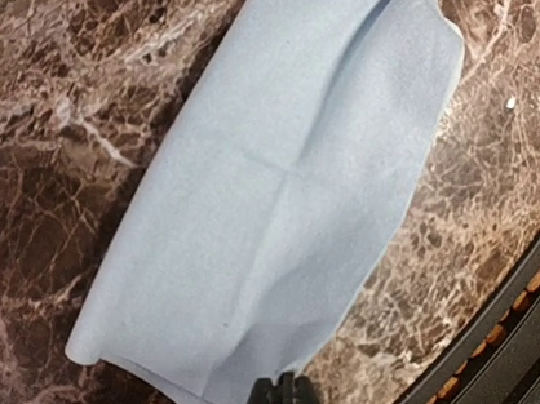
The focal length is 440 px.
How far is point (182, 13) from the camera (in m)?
0.112
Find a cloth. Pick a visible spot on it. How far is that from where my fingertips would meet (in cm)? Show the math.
Where the fingertips would meet: at (283, 393), depth ~ 9.2 cm
Cloth: at (284, 171), depth ~ 11.0 cm
Forward = object depth - fingertip depth = 11.0 - 9.2 = 1.8 cm
Right of the fingertips ~ 0.0 cm
Down from the fingertips ~ -5.1 cm
Straight-line distance = sqrt(forward**2 + right**2 + down**2) = sqrt(1.8**2 + 0.0**2 + (-5.1)**2) = 5.4 cm
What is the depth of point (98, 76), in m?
0.107
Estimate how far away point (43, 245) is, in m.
0.102
